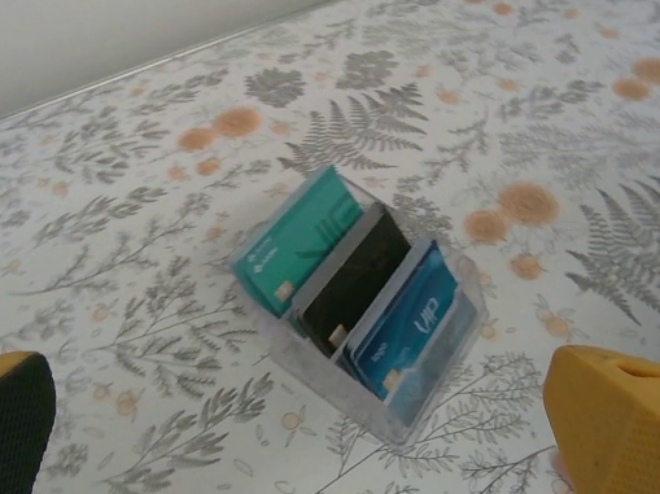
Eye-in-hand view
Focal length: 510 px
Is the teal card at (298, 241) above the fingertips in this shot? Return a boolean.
True
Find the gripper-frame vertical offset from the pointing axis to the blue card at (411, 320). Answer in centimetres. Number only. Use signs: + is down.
12.0
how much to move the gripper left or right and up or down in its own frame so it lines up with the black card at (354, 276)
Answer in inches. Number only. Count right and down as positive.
1.4, 3.9
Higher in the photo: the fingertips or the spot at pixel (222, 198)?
The spot at pixel (222, 198)
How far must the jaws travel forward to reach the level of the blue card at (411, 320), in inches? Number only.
6.2
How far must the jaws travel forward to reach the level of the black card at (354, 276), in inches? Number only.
6.7
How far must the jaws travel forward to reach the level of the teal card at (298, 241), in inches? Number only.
7.3
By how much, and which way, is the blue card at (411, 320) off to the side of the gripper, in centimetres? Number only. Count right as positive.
6.6
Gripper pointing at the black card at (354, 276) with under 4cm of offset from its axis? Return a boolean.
False
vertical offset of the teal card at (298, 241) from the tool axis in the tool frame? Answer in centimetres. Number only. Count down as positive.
8.5
